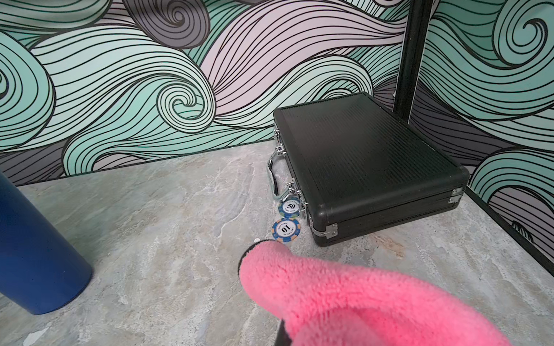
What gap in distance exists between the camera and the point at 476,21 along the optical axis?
0.354 metres

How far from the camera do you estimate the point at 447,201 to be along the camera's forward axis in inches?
11.70

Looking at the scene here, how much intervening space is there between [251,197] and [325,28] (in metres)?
0.339

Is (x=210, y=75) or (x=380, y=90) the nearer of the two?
(x=210, y=75)

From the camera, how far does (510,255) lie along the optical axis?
0.843 ft

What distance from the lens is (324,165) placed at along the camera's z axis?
33.7cm

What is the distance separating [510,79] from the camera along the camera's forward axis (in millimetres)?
313

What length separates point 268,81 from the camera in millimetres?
528

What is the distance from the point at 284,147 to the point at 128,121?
0.347 metres

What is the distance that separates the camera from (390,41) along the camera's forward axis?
1.656ft

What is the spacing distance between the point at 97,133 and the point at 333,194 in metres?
0.515

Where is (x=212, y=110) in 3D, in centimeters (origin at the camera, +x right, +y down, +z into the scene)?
(-13.5, -12.4, 54.6)

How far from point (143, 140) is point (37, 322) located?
347mm

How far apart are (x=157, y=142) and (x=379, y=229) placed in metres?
0.490

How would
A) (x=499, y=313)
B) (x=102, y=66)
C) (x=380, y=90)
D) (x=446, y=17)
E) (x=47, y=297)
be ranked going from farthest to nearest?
(x=380, y=90), (x=102, y=66), (x=446, y=17), (x=47, y=297), (x=499, y=313)

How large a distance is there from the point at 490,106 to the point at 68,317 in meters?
0.618

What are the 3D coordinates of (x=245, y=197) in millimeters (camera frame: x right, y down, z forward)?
(-49, 39, 407)

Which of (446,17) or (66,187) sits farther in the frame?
(66,187)

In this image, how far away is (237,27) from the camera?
0.472 meters

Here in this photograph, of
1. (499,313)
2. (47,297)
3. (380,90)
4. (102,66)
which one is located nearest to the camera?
(499,313)

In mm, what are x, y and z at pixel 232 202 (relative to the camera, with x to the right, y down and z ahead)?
(-70, 45, 403)

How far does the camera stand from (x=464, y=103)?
393mm

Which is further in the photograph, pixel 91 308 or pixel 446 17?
pixel 446 17
